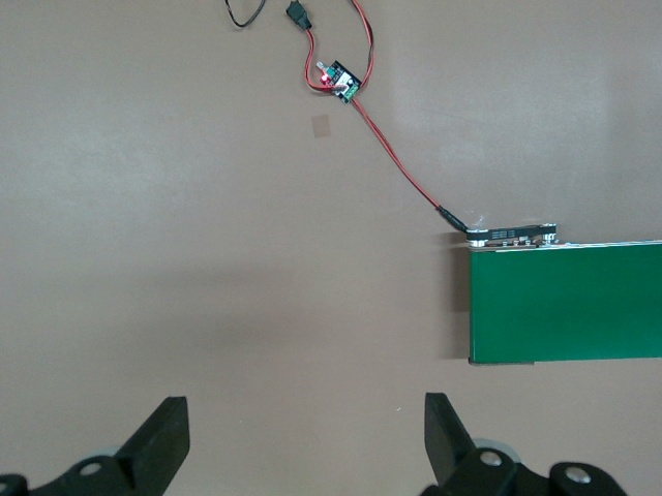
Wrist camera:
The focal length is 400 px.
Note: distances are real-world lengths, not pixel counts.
Operator: distance point (x=276, y=362) and point (x=259, y=330)
No need to be exact.
Robot: 6 cm
Operator: So how far away from us is point (x=408, y=62) in this picture? No need to be exact.
Robot: 54 cm
Operator: the depth at point (x=276, y=362)? No need to be exact.
Robot: 61 cm
Operator: In this picture, how far from the camera is point (x=589, y=403)? No need to be exact.
Robot: 59 cm
Operator: Tell me if point (x=507, y=196) is beyond 100 cm from the camera.
Robot: no
Operator: Say the depth of point (x=259, y=330). No need to be exact.
Robot: 61 cm
Operator: What's the distance from my viewpoint to point (x=340, y=75)? No need to be exact.
Robot: 54 cm
Operator: Where along the depth axis is point (x=222, y=226), counting from the camera? No need to be exact.
Robot: 59 cm
